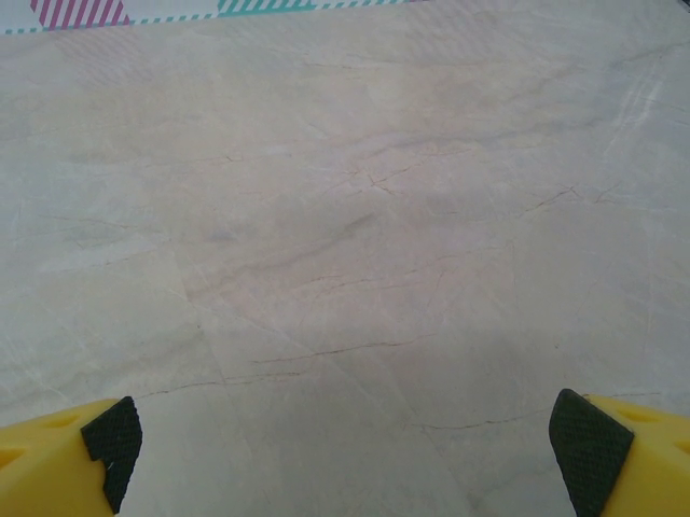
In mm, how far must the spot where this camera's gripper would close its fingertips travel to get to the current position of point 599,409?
50

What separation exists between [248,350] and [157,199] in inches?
4.35

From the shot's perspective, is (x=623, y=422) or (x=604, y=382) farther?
(x=604, y=382)

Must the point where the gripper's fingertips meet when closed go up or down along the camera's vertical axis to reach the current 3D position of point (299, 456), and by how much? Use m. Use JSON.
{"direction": "down", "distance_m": 0.033}

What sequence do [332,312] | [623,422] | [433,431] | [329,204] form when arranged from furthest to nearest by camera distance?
[329,204]
[332,312]
[433,431]
[623,422]

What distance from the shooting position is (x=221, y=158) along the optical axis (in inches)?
9.73

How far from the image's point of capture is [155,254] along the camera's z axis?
0.206 metres

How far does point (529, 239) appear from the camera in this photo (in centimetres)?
19.4

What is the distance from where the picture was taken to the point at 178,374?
16.7 centimetres

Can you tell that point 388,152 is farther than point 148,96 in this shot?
No

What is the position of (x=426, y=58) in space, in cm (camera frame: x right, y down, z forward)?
(6.1, -14.2, 29.8)

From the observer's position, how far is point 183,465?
146 millimetres

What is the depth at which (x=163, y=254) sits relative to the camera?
20.6 cm

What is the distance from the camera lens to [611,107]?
0.249 meters

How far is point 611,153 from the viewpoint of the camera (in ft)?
0.738

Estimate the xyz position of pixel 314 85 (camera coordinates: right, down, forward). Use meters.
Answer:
(-0.018, -0.119, 0.287)

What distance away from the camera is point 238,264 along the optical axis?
0.198 meters

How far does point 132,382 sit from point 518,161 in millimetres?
213

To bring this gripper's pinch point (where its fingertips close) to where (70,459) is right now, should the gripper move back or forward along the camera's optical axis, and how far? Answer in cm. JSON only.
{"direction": "back", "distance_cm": 2.1}

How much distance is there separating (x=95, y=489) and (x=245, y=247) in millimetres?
136

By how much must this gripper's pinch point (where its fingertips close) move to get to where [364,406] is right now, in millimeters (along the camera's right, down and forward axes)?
(8, 18, 61)

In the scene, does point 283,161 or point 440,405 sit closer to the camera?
point 440,405

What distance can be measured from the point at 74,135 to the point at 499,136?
0.267 m

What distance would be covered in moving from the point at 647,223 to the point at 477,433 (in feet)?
0.433

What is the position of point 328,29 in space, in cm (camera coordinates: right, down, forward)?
(-0.9, -18.5, 33.7)

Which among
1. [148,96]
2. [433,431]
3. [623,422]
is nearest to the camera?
[623,422]

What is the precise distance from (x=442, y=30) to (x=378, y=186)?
0.179m
